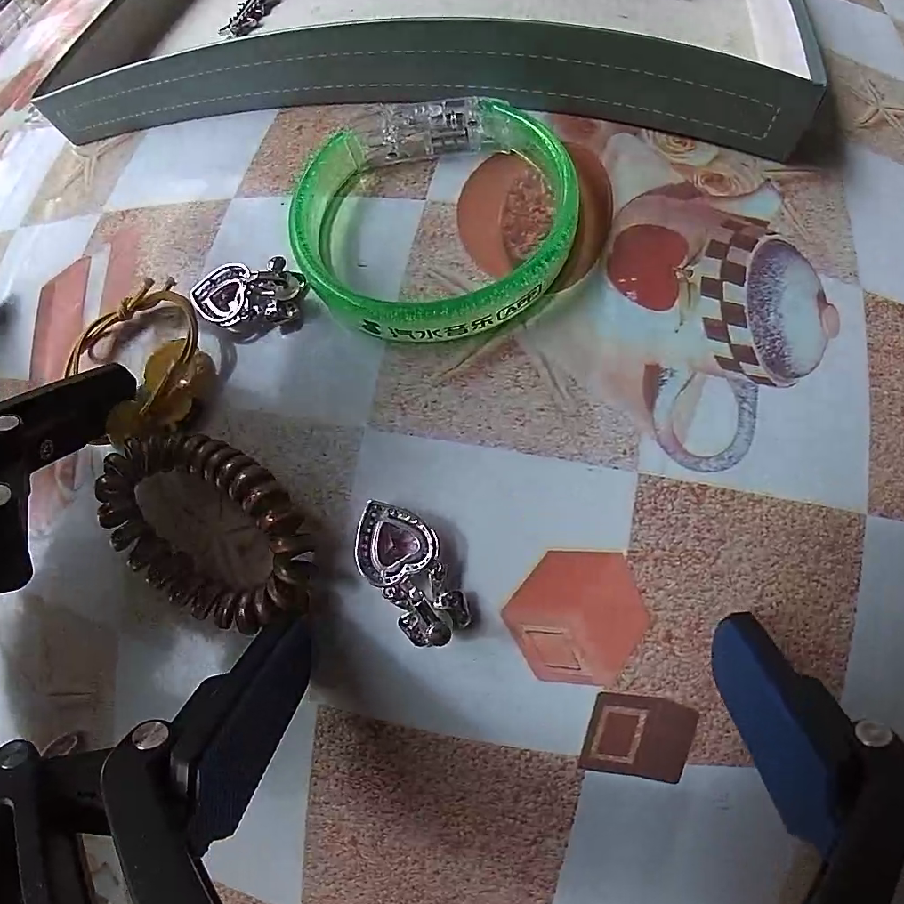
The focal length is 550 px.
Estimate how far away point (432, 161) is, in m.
0.138
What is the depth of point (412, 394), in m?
0.126
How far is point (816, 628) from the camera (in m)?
0.114
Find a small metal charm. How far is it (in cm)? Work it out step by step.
Location: (398, 550)
Edges: (366, 508), (453, 629)
Size in pixels = sqrt((453 - 366)^2 + (629 - 508)^2) = 149 px
Real size ≈ 3.3 cm
Distance = focal length * real size / size in pixels = 550 * 3.3 / 149 = 12.2 cm
